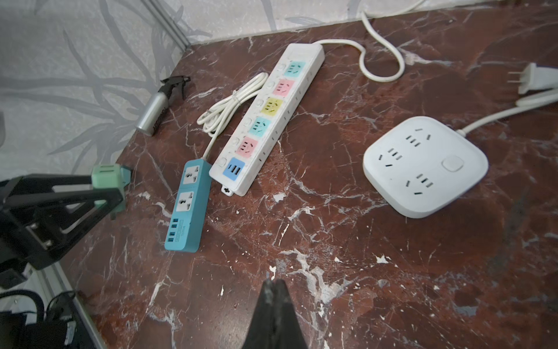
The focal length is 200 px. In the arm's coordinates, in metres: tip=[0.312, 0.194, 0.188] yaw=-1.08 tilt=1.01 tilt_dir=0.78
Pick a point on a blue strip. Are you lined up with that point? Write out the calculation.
Blue strip: at (188, 208)
Spot straight below the gripper: (330, 286)
Gap right in the image ≈ -0.224 m
Gap up in the image ≈ 0.116 m
Image right, in the arm's axes = (cos(yaw), sin(yaw)) = (cos(-1.08), sin(-1.08)) = (0.471, -0.882)
Image up, in the arm's axes = (-sin(yaw), cos(yaw)) = (0.882, 0.471)
Move = gap right × image right + gap up × image up = -0.224 × (0.471, -0.882) + 0.116 × (0.882, 0.471) = (-0.003, 0.252) m
New position = tip + move = (0.312, 0.194) + (-0.003, 0.252) = (0.309, 0.446) m
Distance to move = √((-0.003)² + 0.252²) = 0.252 m
Lined up (within 0.02 m)? 0.252 ≥ 0.02, so no
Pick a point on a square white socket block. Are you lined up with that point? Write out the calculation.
Square white socket block: at (424, 166)
Spot straight below the gripper: (330, 286)
Gap right in the image ≈ 0.126 m
Gap up in the image ≈ 0.113 m
Image right, in the arm's axes = (cos(yaw), sin(yaw)) = (cos(-1.08), sin(-1.08)) = (0.471, -0.882)
Image up, in the arm's axes = (-sin(yaw), cos(yaw)) = (0.882, 0.471)
Move = gap right × image right + gap up × image up = 0.126 × (0.471, -0.882) + 0.113 × (0.882, 0.471) = (0.159, -0.058) m
New position = tip + move = (0.312, 0.194) + (0.159, -0.058) = (0.471, 0.136) m
Distance to move = √(0.159² + (-0.058)²) = 0.169 m
Lined up (within 0.02 m)? 0.169 ≥ 0.02, so no
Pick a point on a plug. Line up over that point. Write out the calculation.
Plug: at (107, 178)
Spot straight below the gripper: (330, 286)
Gap right in the image ≈ -0.208 m
Gap up in the image ≈ 0.105 m
Image right, in the arm's axes = (cos(yaw), sin(yaw)) = (cos(-1.08), sin(-1.08)) = (0.471, -0.882)
Image up, in the arm's axes = (-sin(yaw), cos(yaw)) = (0.882, 0.471)
Move = gap right × image right + gap up × image up = -0.208 × (0.471, -0.882) + 0.105 × (0.882, 0.471) = (-0.005, 0.233) m
New position = tip + move = (0.312, 0.194) + (-0.005, 0.233) = (0.307, 0.427) m
Distance to move = √((-0.005)² + 0.233²) = 0.233 m
Lined up to begin with (within 0.02 m)? 0.233 ≥ 0.02, so no
